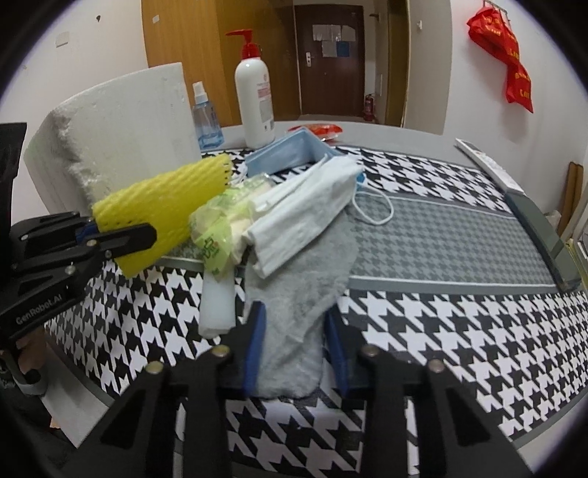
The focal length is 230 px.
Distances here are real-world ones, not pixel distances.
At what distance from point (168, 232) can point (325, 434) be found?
0.159 meters

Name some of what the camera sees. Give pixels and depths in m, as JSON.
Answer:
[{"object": "blue mask box", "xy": [287, 154], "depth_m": 0.243}, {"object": "houndstooth tablecloth", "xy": [459, 331], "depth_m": 0.109}, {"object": "green plastic bag", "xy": [213, 235], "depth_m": 0.128}, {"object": "grey sock", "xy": [305, 291], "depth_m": 0.130}, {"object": "white face mask", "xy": [305, 217], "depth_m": 0.147}, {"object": "white foam strip", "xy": [217, 305], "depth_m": 0.127}]

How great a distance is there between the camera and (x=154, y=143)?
0.584ft

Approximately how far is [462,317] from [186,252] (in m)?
0.216

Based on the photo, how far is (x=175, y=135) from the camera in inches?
8.12

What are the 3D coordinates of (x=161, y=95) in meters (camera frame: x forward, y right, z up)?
(0.163, -0.140, 0.163)

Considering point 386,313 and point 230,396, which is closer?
point 230,396

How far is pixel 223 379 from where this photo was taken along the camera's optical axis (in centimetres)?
6.7

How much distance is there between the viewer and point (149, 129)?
16.5 centimetres

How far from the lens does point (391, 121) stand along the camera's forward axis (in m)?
2.164

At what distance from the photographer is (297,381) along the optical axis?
98 mm

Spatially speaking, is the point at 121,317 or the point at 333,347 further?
the point at 121,317

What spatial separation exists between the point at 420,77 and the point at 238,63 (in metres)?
1.262

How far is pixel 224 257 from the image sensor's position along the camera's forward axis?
12.8 cm

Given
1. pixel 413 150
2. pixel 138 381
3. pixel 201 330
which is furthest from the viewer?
pixel 413 150

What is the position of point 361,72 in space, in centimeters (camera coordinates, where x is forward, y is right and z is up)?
(253.0, 102.7, 272.1)

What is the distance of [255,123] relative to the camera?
288 mm

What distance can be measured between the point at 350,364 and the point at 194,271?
131mm
